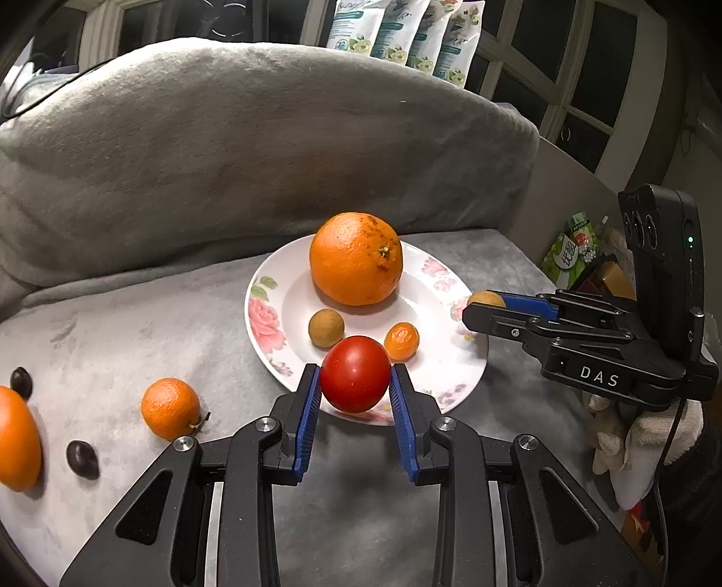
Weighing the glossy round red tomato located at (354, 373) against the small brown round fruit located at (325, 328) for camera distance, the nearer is the glossy round red tomato.
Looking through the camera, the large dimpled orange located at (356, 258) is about 18.7 centimetres away.
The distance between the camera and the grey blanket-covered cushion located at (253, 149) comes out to 17.5 centimetres.
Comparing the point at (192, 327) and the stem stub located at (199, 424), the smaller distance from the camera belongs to the stem stub located at (199, 424).
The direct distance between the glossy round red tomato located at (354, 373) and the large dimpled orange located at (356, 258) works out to 10.1 centimetres.
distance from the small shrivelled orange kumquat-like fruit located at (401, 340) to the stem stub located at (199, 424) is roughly 14.3 centimetres
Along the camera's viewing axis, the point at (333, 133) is 19.8 centimetres out.
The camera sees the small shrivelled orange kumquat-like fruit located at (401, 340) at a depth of 18.9 centimetres.
